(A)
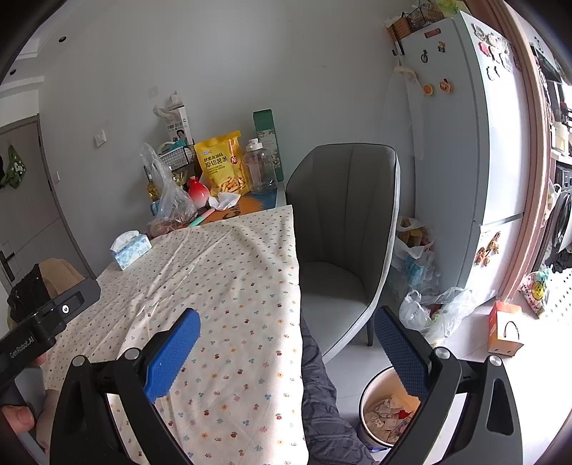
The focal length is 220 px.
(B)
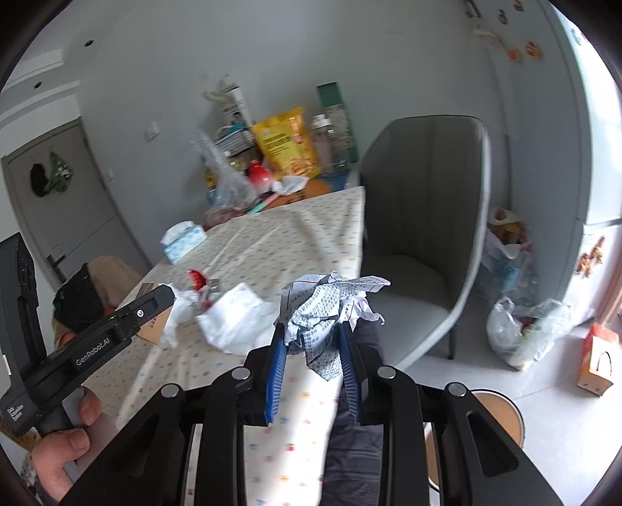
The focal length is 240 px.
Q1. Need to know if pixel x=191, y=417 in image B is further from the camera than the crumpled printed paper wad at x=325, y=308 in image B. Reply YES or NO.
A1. NO.

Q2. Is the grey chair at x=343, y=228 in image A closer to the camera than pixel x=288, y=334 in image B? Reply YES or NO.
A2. NO.

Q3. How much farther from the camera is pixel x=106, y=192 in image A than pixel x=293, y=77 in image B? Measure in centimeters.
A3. 30.3cm.

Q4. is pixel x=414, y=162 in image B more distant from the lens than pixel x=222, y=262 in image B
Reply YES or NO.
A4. YES.

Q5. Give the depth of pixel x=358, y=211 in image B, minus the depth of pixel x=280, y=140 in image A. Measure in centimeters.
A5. -48.6cm.

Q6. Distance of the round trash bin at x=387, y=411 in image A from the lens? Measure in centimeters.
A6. 49.5cm.

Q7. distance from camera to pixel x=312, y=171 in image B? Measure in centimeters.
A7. 85.1cm.

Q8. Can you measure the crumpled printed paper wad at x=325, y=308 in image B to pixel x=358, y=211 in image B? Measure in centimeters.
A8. 41.9cm.

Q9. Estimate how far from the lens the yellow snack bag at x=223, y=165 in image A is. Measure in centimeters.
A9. 83.8cm.

